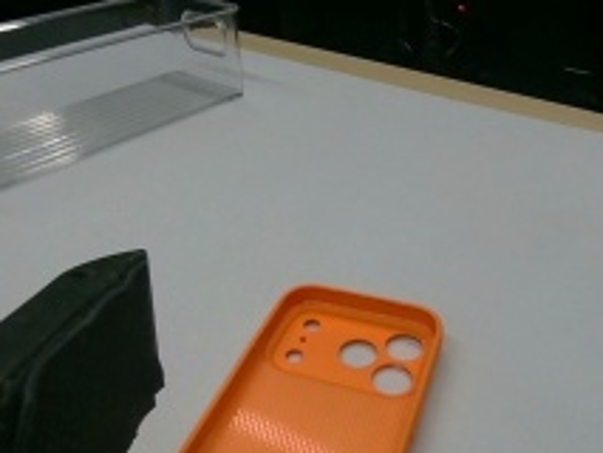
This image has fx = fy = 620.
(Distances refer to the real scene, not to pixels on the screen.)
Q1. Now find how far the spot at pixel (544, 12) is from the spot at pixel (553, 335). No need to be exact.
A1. The distance from the spot at pixel (553, 335) to the spot at pixel (544, 12) is 171 cm.

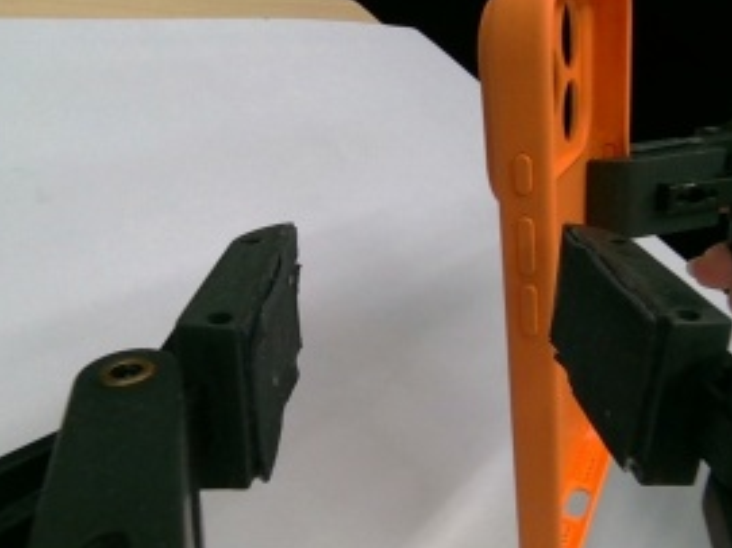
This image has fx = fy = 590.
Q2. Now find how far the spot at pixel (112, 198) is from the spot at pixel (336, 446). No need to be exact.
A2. The distance from the spot at pixel (336, 446) to the spot at pixel (112, 198) is 16 cm.

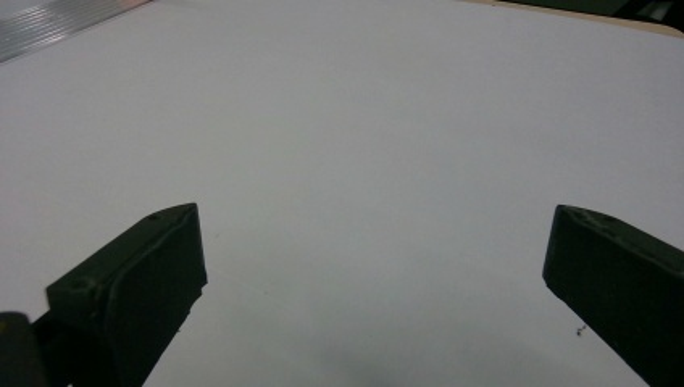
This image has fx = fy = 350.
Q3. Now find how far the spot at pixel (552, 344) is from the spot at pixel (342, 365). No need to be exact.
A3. The distance from the spot at pixel (342, 365) to the spot at pixel (552, 344) is 8 cm.

